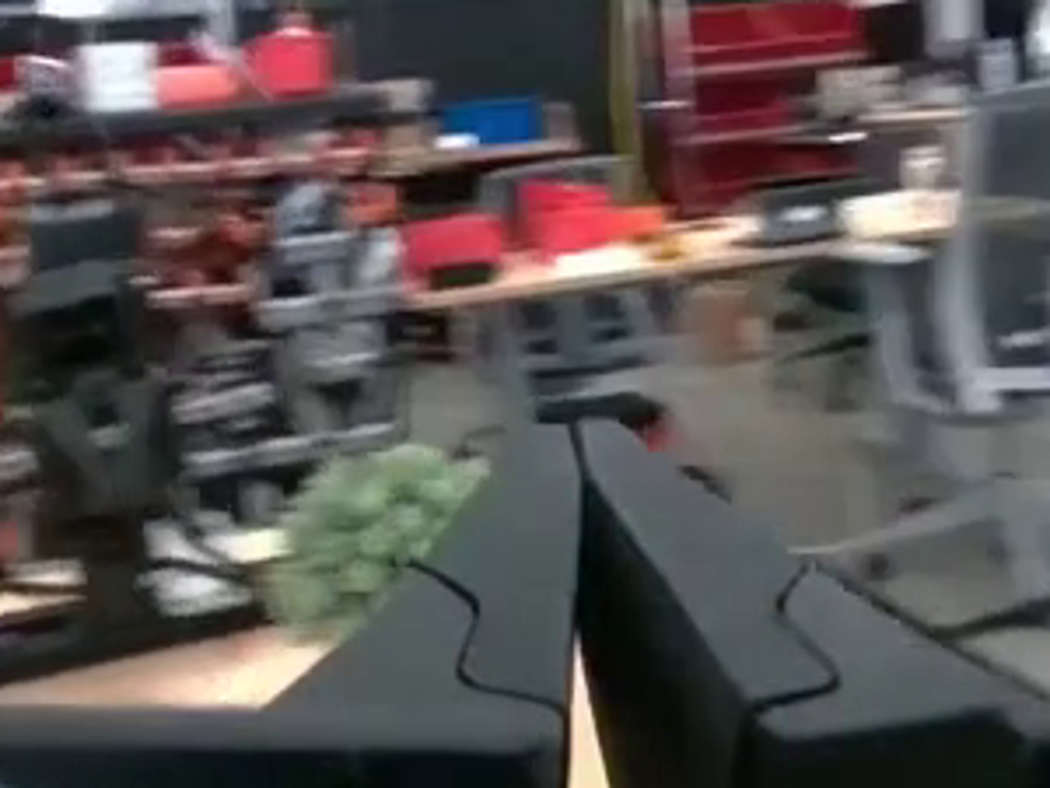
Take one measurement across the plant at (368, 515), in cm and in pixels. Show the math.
Actual size: about 13.1 cm
Edges: (271, 613), (440, 445)
Size in pixels = sqrt((440 - 271)^2 + (613 - 445)^2) = 238 px
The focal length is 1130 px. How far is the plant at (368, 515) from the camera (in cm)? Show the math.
Depth = focal length * actual size / size in pixels = 1130 * 13.1 / 238 = 62.2 cm
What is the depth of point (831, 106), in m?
4.37
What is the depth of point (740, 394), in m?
3.85
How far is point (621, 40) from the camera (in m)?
4.38
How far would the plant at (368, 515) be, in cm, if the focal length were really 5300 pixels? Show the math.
Depth = focal length * actual size / size in pixels = 5300 * 13.1 / 238 = 291.7 cm
